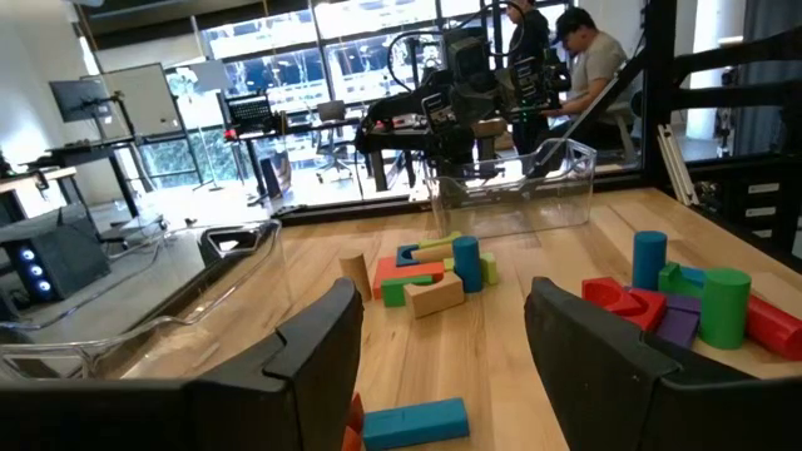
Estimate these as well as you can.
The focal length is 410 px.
### If the green cylinder located at (x=728, y=283) were pushed a little toward the right edge of the frame, would it get farther from the centre?
Yes

### After swapping the blue block located at (x=432, y=421) with the green cylinder located at (x=728, y=283), is the blue block located at (x=432, y=421) on the right or left side of the green cylinder located at (x=728, y=283), as seen by the camera?
Right

